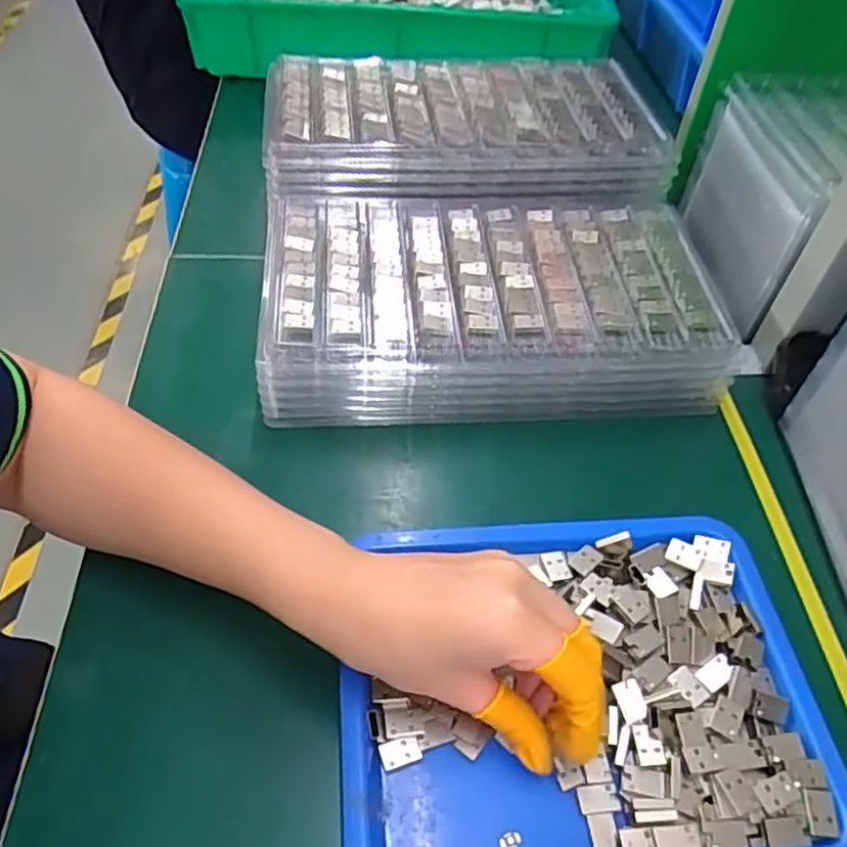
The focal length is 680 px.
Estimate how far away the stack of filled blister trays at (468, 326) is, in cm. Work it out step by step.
Edges: (258, 314), (726, 314)
Real size ≈ 32.2 cm
Size in the image = 726 − 258 = 468 px
Depth = focal length × real size / size in the image = 680 × 32.2 / 468 = 46.8 cm
